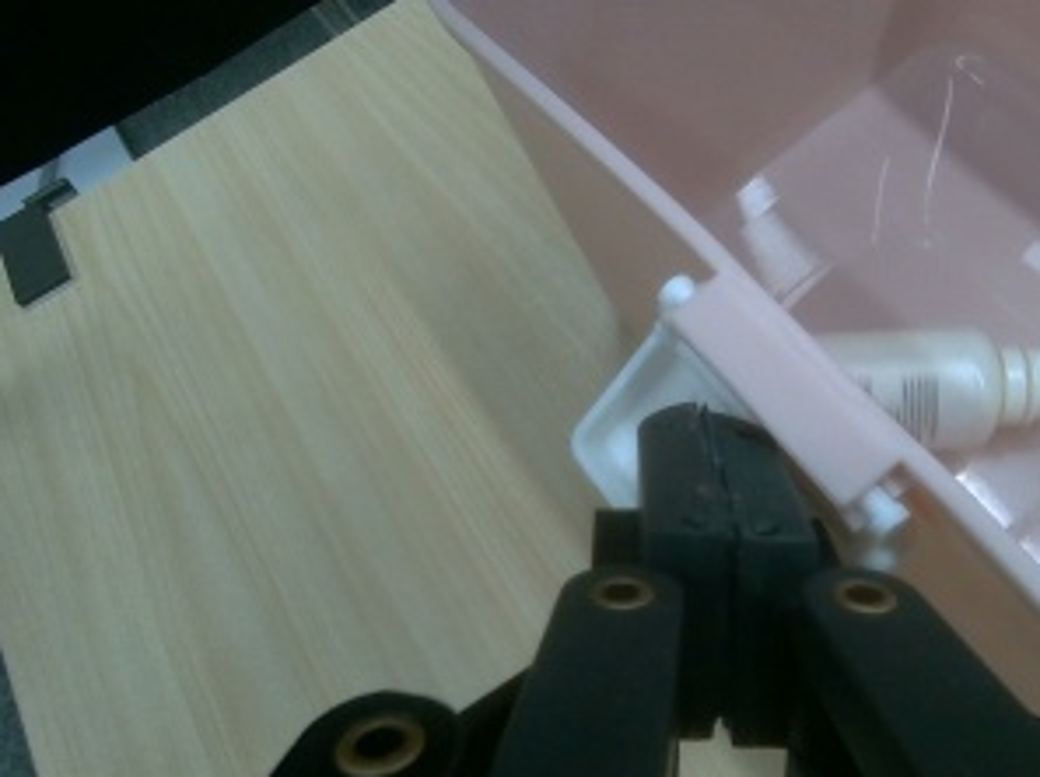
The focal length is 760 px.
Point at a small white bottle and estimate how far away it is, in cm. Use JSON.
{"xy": [957, 386], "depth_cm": 19.9}
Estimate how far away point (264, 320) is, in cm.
26.1
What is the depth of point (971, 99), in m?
0.246
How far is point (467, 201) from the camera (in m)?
0.268
